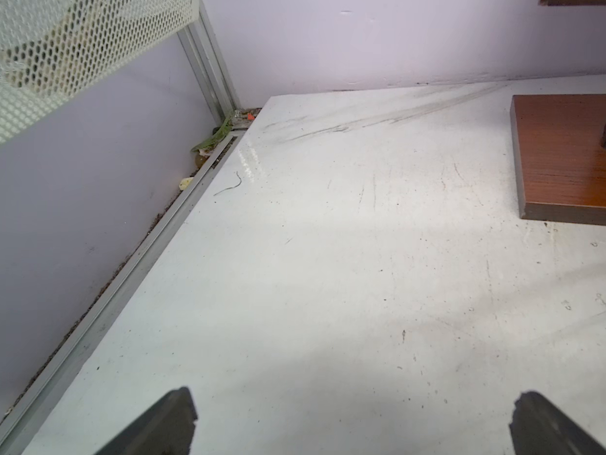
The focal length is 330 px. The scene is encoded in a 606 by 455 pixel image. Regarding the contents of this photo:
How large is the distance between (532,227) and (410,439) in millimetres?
157

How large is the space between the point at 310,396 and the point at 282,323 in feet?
0.16

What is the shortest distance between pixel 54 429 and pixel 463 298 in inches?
9.90

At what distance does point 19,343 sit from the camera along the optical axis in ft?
0.92

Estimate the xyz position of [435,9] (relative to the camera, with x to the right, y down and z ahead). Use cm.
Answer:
(14.3, -21.9, 33.2)

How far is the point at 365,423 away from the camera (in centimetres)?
16.6

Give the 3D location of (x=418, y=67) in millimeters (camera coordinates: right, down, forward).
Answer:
(140, -181, 378)

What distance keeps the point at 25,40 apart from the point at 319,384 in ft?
0.68

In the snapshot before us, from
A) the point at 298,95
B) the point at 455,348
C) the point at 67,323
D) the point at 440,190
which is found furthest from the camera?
the point at 298,95

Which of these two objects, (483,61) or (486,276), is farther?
(483,61)

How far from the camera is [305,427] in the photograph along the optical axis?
0.17 m

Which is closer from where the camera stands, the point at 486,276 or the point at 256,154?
the point at 486,276

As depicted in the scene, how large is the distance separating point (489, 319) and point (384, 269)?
0.07m

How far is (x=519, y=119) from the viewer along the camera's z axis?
0.26 m

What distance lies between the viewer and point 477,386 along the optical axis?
0.16 meters

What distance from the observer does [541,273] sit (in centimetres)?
18.7

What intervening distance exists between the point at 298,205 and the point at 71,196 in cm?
18.9

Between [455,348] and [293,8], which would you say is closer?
[455,348]

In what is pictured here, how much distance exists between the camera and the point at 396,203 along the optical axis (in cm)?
26.5

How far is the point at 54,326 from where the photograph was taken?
30.2 centimetres

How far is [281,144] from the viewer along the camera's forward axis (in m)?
0.37

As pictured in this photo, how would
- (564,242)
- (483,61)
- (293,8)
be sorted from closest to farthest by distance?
(564,242) < (483,61) < (293,8)

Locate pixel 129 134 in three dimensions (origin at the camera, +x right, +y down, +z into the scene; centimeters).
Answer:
(-16.9, -8.8, 36.4)
